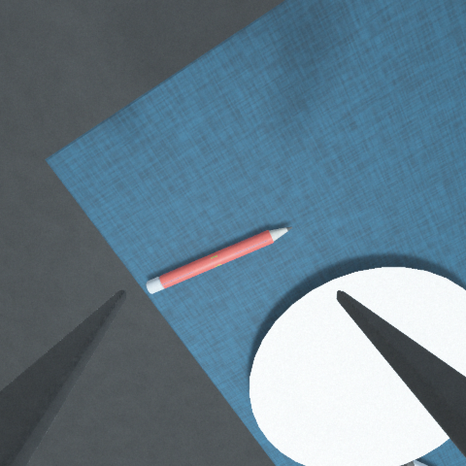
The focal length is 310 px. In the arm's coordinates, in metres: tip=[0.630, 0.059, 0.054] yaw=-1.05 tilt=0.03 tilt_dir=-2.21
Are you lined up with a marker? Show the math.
Marker: pixel (215, 259)
Where the gripper would land: (222, 226)
Gap right in the image ≈ -0.007 m
Gap up in the image ≈ -0.029 m
Image right, in the arm's axes = (cos(yaw), sin(yaw)) = (cos(-1.05), sin(-1.05)) = (0.498, -0.867)
Image up, in the arm's axes = (-sin(yaw), cos(yaw)) = (0.867, 0.498)
Move = gap right · image right + gap up · image up = -0.007 · (0.498, -0.867) + (-0.029) · (0.867, 0.498) = (-0.029, -0.008) m
Goal = tip + move = (0.630, 0.059) + (-0.029, -0.008) = (0.601, 0.051) m
Distance to move = √((-0.029)² + (-0.008)²) = 0.030 m
Lined up (within 0.02 m)? 0.030 ≥ 0.02, so no
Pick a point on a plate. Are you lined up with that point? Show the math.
Plate: pixel (349, 382)
Where the gripper would land: (222, 226)
Gap right in the image ≈ 0.142 m
Gap up in the image ≈ -0.180 m
Image right, in the arm's axes = (cos(yaw), sin(yaw)) = (cos(-1.05), sin(-1.05)) = (0.498, -0.867)
Image up, in the arm's axes = (-sin(yaw), cos(yaw)) = (0.867, 0.498)
Move = gap right · image right + gap up · image up = 0.142 · (0.498, -0.867) + (-0.180) · (0.867, 0.498) = (-0.085, -0.213) m
Goal = tip + move = (0.630, 0.059) + (-0.085, -0.213) = (0.545, -0.154) m
Distance to move = √((-0.085)² + (-0.213)²) = 0.229 m
Lined up (within 0.02 m)? 0.229 ≥ 0.02, so no
